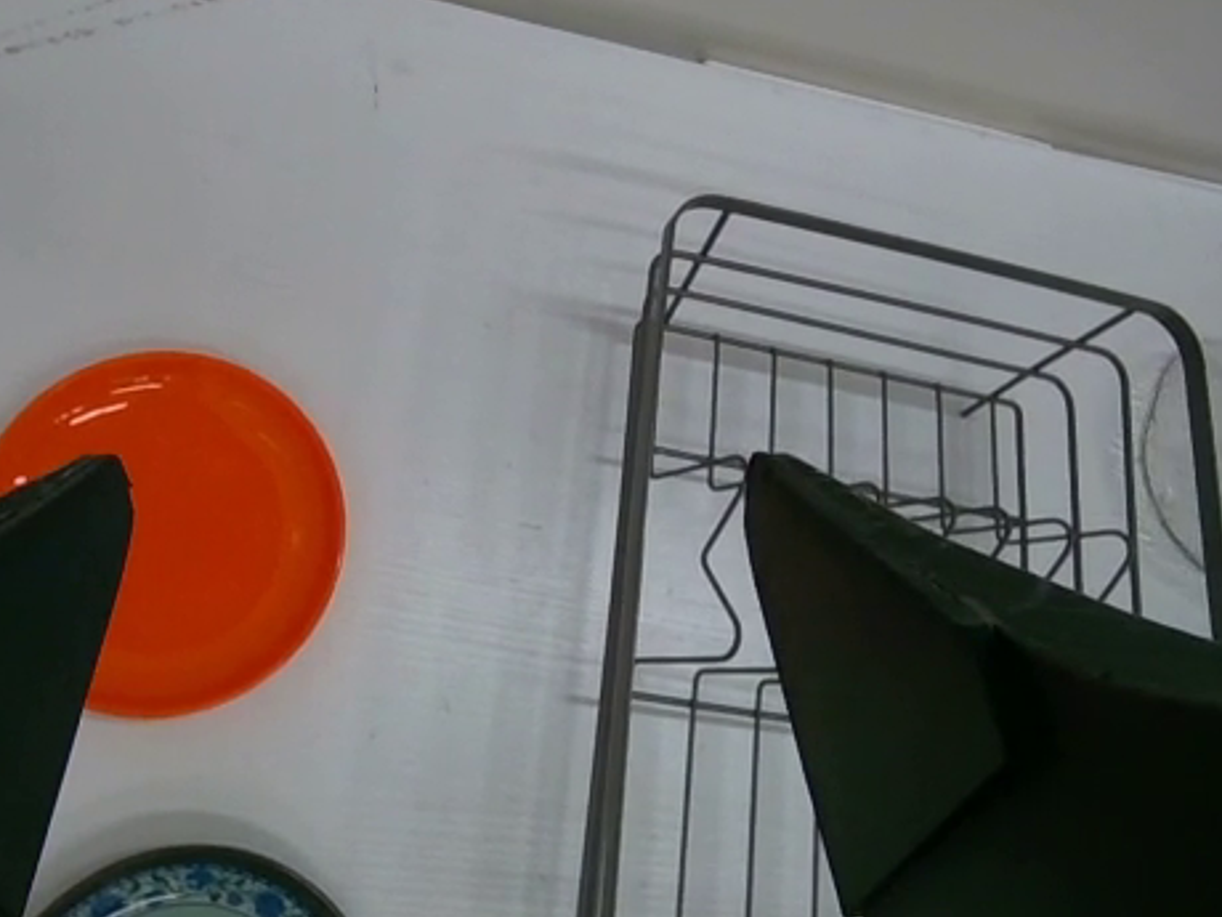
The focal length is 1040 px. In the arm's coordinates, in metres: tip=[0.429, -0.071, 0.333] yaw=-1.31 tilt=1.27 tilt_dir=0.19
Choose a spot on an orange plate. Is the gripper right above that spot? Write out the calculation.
Orange plate: at (235, 559)
Going straight down, the gripper lands at: (293, 667)
Gap right in the picture: about -0.028 m
Gap up in the picture: about 0.044 m
Picture right, in the arm's axes = (cos(yaw), sin(yaw)) = (cos(-1.31), sin(-1.31)) = (0.258, -0.966)
Picture up, in the arm's axes = (-sin(yaw), cos(yaw)) = (0.966, 0.258)
Move = gap right * picture right + gap up * picture up = -0.028 * (0.258, -0.966) + 0.044 * (0.966, 0.258) = (0.035, 0.038) m
New position = tip + move = (0.429, -0.071) + (0.035, 0.038) = (0.464, -0.033) m
Distance to move = sqrt(0.035^2 + 0.038^2) = 0.052 m
Lined up (within 0.02 m)? 0.052 >= 0.02, so no
